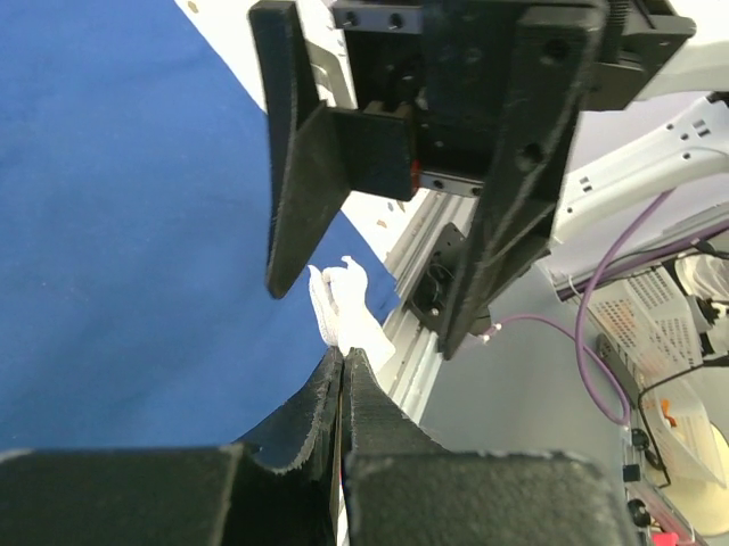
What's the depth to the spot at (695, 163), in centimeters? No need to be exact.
Depth: 39 centimeters.
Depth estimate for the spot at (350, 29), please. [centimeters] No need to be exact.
It's 18 centimeters away.
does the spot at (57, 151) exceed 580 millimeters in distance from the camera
no
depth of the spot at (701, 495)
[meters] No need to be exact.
It's about 0.94 meters away.
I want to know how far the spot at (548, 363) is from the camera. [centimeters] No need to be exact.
71 centimeters.
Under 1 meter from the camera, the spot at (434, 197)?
yes
